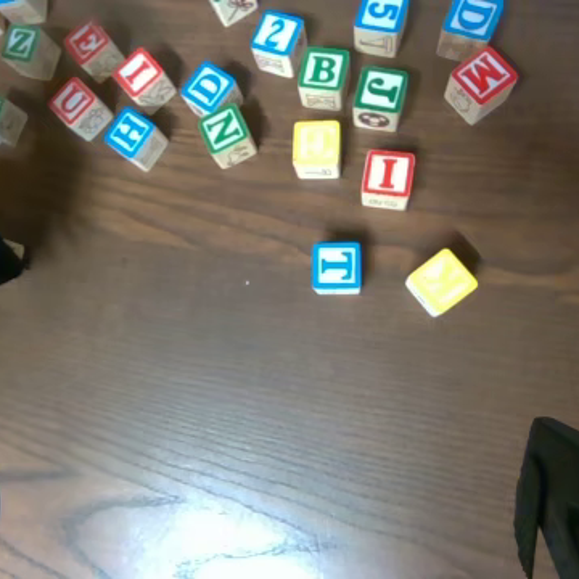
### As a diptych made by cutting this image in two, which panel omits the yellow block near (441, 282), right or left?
Left

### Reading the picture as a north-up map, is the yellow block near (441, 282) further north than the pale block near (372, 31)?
No

